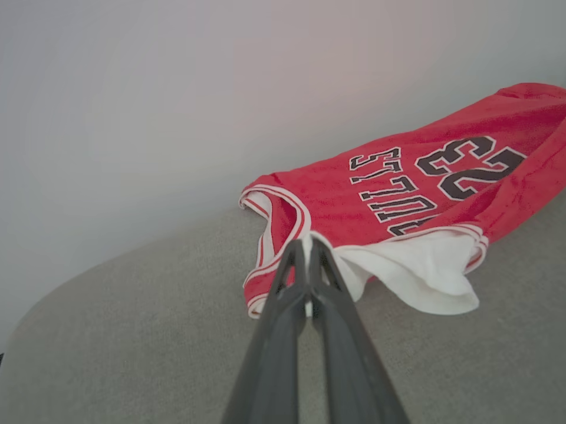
### Which object has the greater depth, the point at (214, 307) or the point at (433, 100)?
the point at (433, 100)

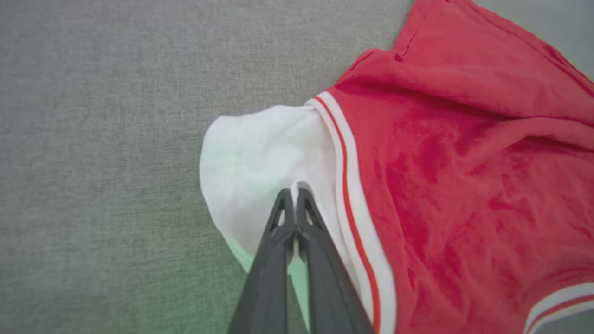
### Which object has the greater depth, the point at (374, 83) or the point at (222, 287)?
the point at (374, 83)

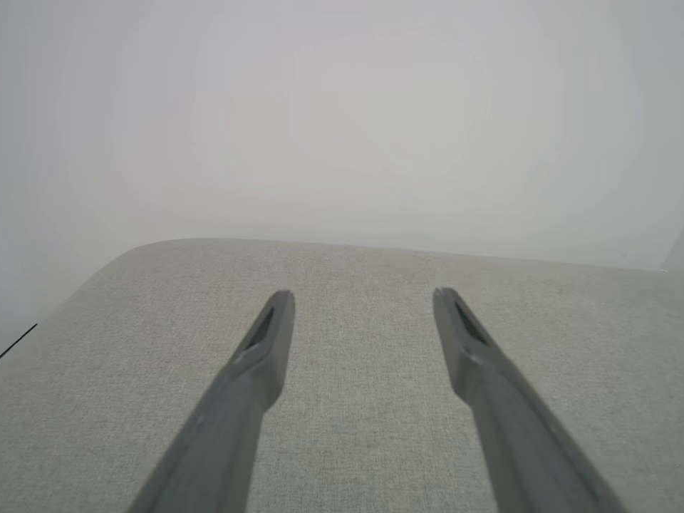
### Which object has the greater depth, the point at (110, 156) or the point at (256, 35)?
the point at (110, 156)

